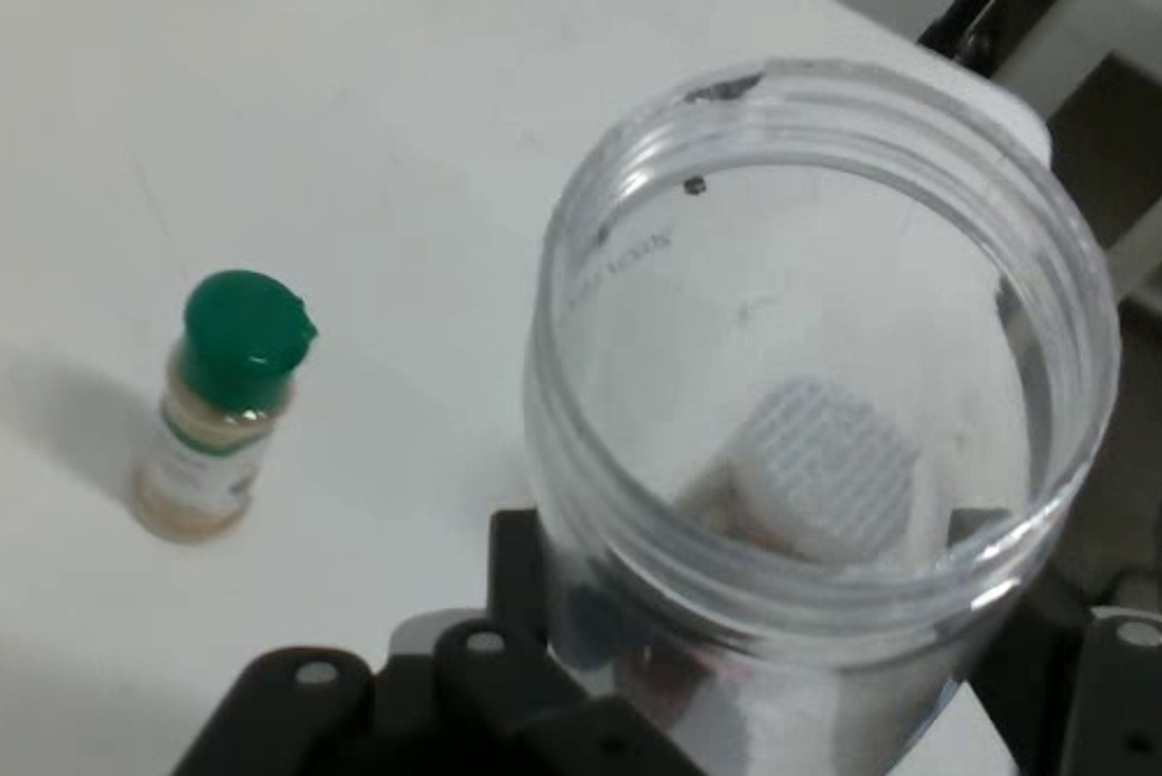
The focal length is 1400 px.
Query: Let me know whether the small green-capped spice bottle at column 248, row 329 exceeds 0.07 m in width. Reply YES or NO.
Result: NO.
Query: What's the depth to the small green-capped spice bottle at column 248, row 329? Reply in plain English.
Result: The camera sees the small green-capped spice bottle at column 248, row 329 at a depth of 0.398 m.
